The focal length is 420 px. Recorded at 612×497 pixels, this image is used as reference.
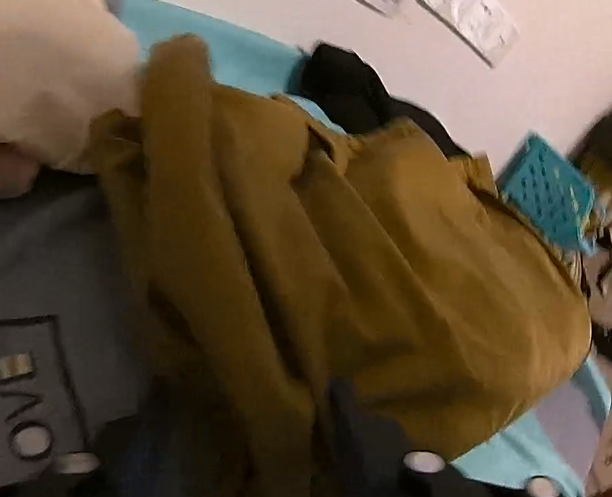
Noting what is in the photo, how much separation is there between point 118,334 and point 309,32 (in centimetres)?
42.1

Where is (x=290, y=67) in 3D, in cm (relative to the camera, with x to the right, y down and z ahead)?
(-1.3, -20.6, 44.2)

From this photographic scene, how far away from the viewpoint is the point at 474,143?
78.3cm

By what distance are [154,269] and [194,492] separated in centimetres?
7.2

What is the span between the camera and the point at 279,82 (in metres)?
0.446

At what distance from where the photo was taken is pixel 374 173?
0.264m

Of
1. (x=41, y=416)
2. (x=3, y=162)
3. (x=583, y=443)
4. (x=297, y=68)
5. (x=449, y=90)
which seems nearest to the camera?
(x=41, y=416)

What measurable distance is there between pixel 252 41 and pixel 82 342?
373 mm

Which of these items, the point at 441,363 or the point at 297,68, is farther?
the point at 297,68

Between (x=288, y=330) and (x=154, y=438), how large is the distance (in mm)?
56

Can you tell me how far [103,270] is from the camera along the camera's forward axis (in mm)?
145

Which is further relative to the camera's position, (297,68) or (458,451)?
(297,68)

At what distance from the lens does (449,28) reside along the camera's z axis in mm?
517

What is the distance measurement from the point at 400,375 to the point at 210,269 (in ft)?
0.258

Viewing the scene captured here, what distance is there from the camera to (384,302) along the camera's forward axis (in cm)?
15.9

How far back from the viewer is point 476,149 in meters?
0.804

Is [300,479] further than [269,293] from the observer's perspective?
No

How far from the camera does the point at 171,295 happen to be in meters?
0.122

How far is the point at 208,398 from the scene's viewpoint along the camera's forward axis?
0.391 feet

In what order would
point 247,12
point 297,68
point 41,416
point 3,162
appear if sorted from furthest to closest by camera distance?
point 297,68, point 247,12, point 3,162, point 41,416

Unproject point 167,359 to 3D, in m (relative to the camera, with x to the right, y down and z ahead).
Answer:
(-0.042, 0.034, 0.121)

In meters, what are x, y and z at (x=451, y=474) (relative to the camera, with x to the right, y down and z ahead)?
(0.031, 0.044, 0.072)

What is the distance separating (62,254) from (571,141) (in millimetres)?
1290
